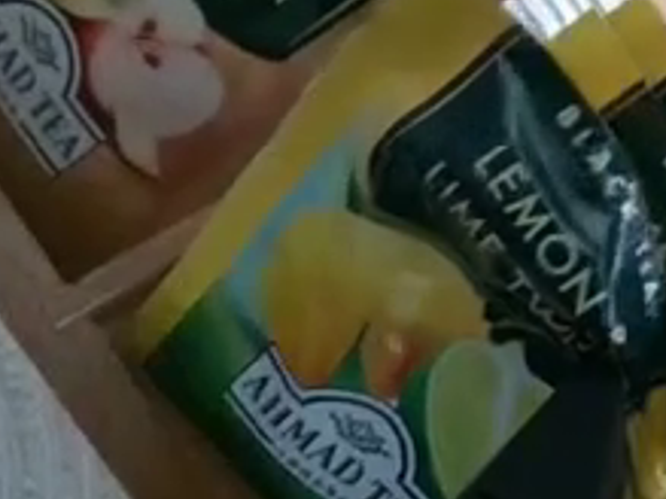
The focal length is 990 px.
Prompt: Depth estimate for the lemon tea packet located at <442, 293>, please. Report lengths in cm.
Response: Looking through the camera, the lemon tea packet located at <442, 293> is about 11.4 cm away.

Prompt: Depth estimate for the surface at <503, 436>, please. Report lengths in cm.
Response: Looking through the camera, the surface at <503, 436> is about 11.1 cm away.

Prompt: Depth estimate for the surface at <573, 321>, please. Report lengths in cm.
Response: Looking through the camera, the surface at <573, 321> is about 10.6 cm away.

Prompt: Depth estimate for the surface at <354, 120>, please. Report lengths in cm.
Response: Looking through the camera, the surface at <354, 120> is about 11.9 cm away.

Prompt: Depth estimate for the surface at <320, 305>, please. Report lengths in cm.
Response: Looking through the camera, the surface at <320, 305> is about 12.1 cm away.

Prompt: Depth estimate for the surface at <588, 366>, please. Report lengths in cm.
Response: Looking through the camera, the surface at <588, 366> is about 10.5 cm away.

